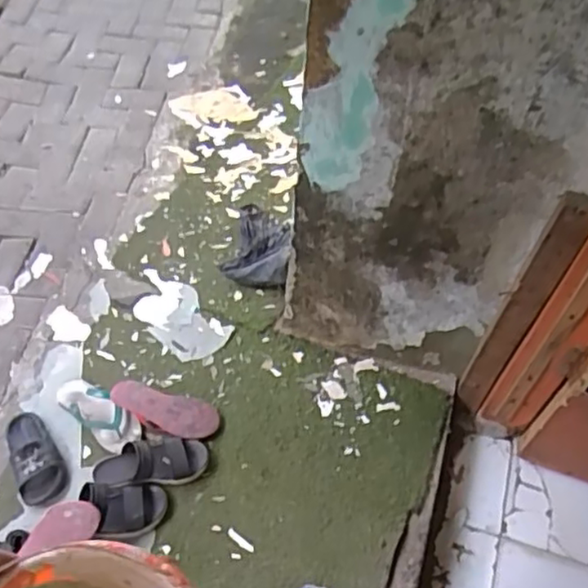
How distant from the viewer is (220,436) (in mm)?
1477

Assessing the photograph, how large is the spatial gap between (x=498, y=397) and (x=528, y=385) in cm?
9.6

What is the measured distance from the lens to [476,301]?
4.542 feet

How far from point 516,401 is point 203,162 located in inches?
50.42

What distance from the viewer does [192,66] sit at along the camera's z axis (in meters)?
2.731

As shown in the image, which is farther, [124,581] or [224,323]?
[224,323]

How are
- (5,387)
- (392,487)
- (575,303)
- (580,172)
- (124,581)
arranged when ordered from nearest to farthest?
(124,581) < (580,172) < (575,303) < (392,487) < (5,387)

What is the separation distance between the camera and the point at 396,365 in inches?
64.11

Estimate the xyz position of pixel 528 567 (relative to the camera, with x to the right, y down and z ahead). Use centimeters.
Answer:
(50.7, 59.6, 142.7)

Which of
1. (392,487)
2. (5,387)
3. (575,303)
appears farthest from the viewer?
(5,387)

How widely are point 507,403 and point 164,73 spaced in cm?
187.3

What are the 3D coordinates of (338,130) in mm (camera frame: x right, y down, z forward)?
(77, -288, 1185)

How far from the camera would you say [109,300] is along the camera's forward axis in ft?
5.808

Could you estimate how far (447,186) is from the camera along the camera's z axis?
1.200 meters

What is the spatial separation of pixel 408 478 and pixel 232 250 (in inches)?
32.55

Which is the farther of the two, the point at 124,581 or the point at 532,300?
the point at 532,300

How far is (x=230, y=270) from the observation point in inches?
69.90

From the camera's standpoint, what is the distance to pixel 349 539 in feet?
4.374

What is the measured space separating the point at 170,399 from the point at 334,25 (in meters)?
0.869

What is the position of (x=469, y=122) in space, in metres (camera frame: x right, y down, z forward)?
(0.282, -0.277, 1.096)

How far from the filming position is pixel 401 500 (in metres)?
1.389

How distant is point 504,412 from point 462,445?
0.457 feet

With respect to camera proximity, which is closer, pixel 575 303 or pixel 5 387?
pixel 575 303
